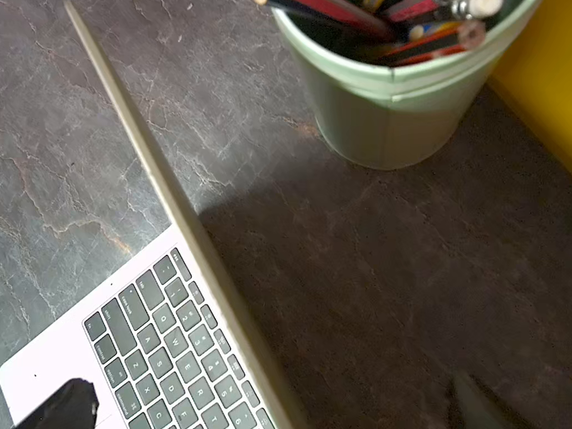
what sideways move puts the gripper in line with the green pencil cup @ (389, 113)? Give it in millimetres. Right by 51 mm
Vertical offset of the green pencil cup @ (389, 113) w.r.t. gripper axis, gripper frame. Give it in millimetres. Up by 43 mm
What's the remaining forward stroke to the green pencil cup @ (389, 113)? Give it in millimetres. Approximately 90 mm
